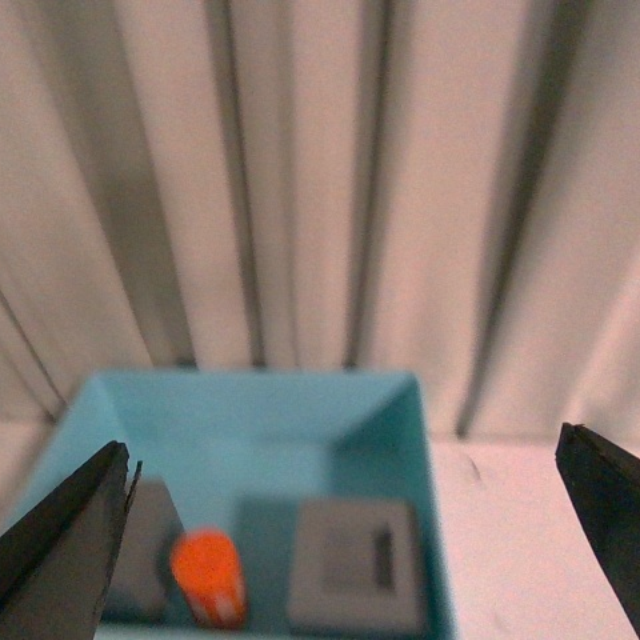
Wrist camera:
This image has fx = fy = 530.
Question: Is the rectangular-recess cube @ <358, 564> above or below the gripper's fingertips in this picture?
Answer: below

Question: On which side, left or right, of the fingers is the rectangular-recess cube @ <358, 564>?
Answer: right

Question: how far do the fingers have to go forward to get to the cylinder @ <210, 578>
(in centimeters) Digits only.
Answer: 14.1

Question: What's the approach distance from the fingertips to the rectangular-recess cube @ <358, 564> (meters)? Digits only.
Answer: 0.151

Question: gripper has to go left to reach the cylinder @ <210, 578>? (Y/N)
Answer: Y

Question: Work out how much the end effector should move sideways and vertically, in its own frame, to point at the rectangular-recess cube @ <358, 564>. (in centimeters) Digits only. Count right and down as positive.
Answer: [4.5, 24.5]

